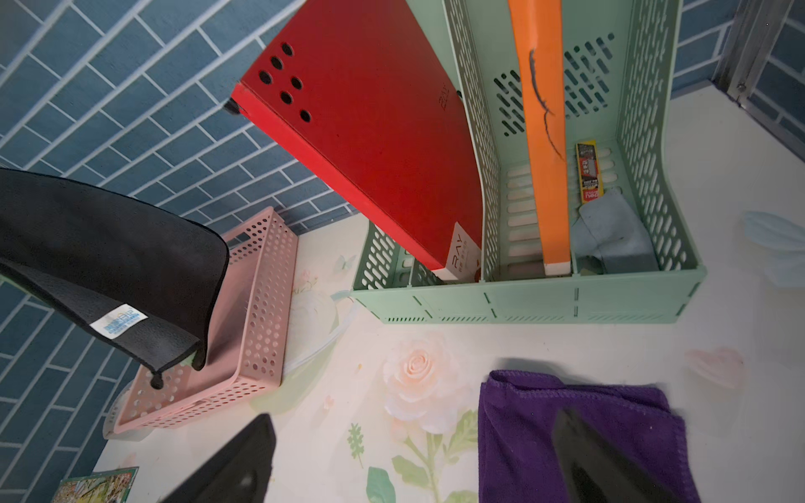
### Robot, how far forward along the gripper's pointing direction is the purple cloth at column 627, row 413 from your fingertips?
Something like 10.3 centimeters.

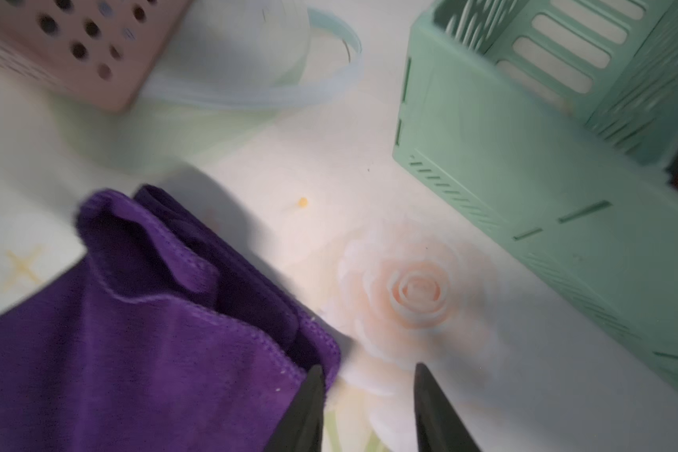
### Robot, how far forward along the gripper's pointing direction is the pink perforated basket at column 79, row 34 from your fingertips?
Something like 11.1 centimeters.

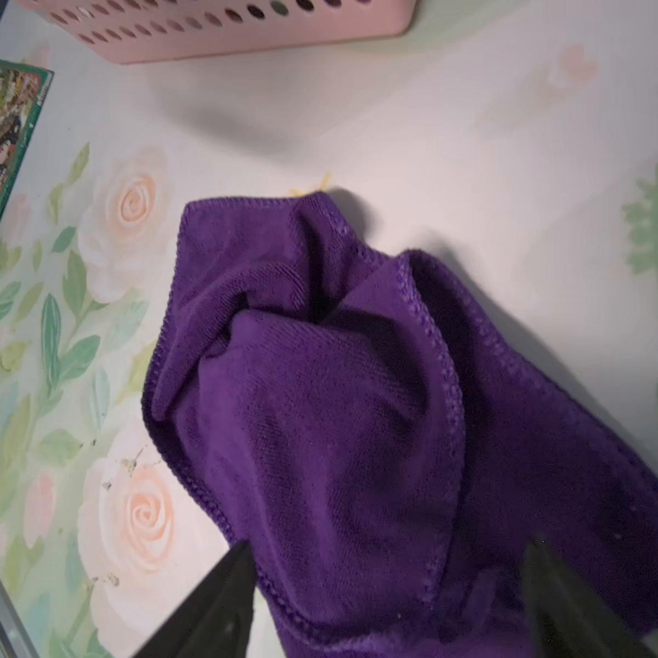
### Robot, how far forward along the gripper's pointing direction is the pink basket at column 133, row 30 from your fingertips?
Something like 19.8 centimeters.

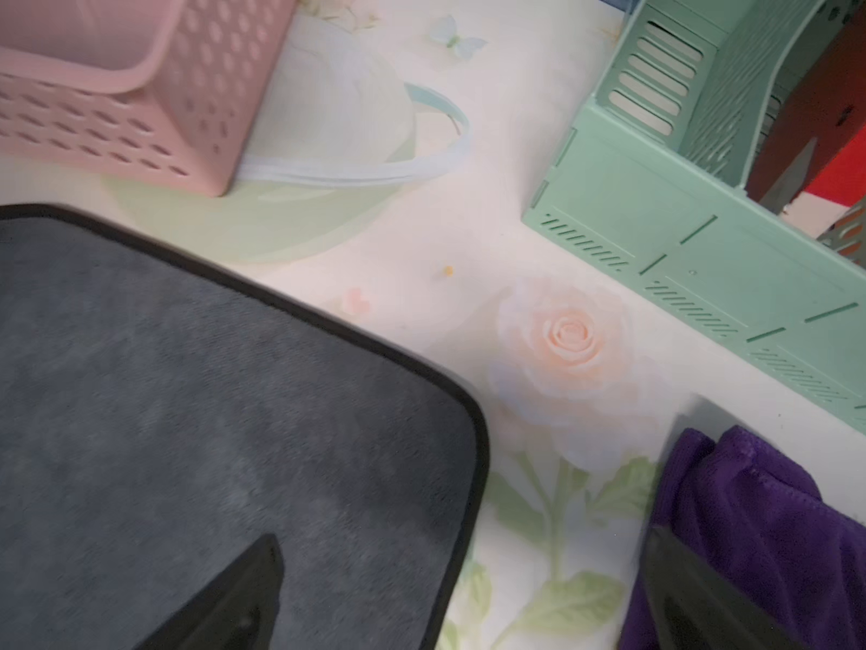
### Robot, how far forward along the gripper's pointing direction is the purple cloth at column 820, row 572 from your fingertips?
Something like 6.7 centimeters.

